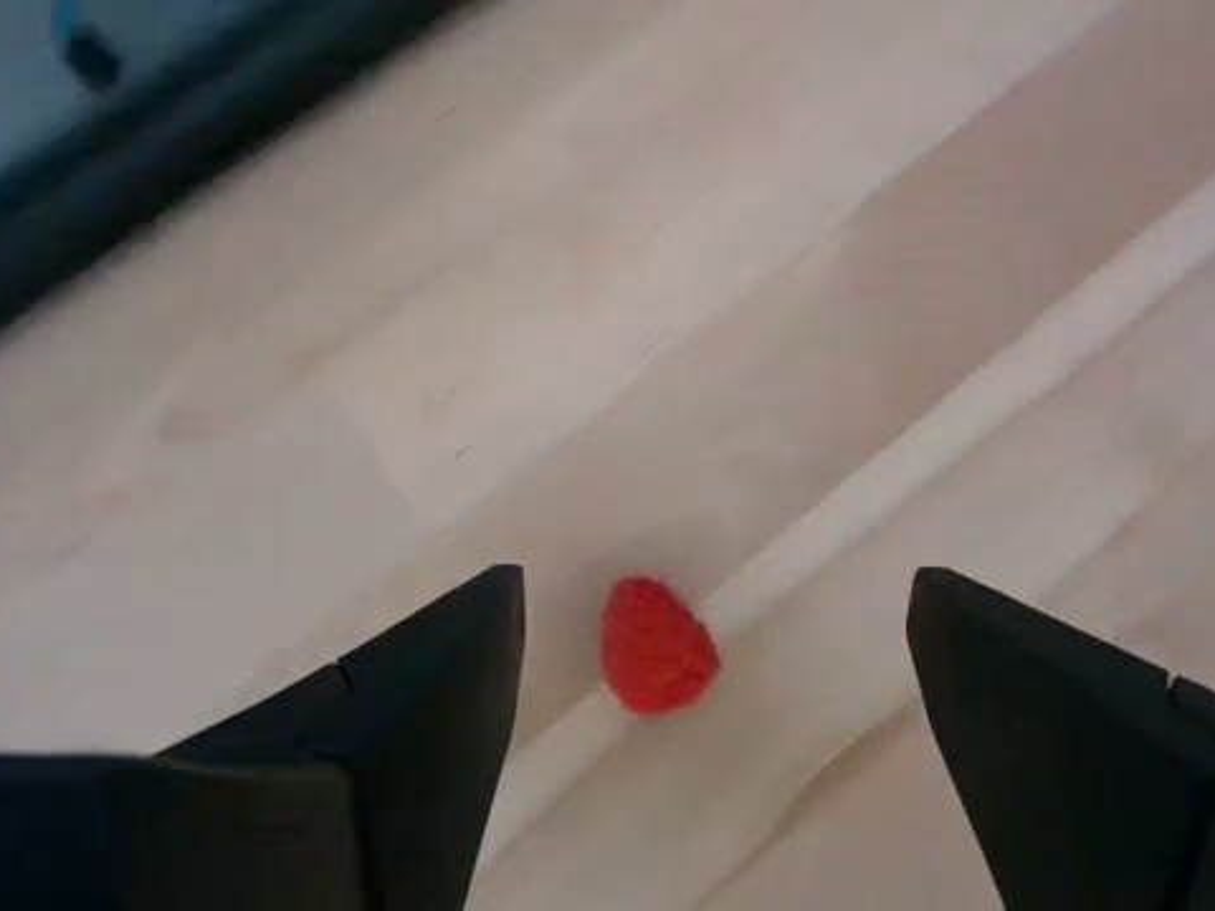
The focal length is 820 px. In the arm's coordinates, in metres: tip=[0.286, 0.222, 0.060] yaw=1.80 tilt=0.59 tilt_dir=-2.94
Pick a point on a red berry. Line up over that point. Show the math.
Red berry: at (659, 644)
Going straight down, the gripper lands at: (671, 625)
Offset right in the picture ≈ -0.002 m
Offset up in the picture ≈ -0.004 m
Picture right, in the arm's axes = (cos(yaw), sin(yaw)) = (cos(1.80), sin(1.80)) = (-0.227, 0.974)
Picture up, in the arm's axes = (-sin(yaw), cos(yaw)) = (-0.974, -0.227)
Move = offset right × picture right + offset up × picture up = -0.002 × (-0.227, 0.974) + (-0.004) × (-0.974, -0.227) = (0.004, -0.001) m
Goal = tip + move = (0.286, 0.222) + (0.004, -0.001) = (0.290, 0.221) m
Length of the move = √(0.004² + (-0.001)²) = 0.004 m
Lined up to begin with (within 0.02 m)? 0.004 < 0.02, so yes
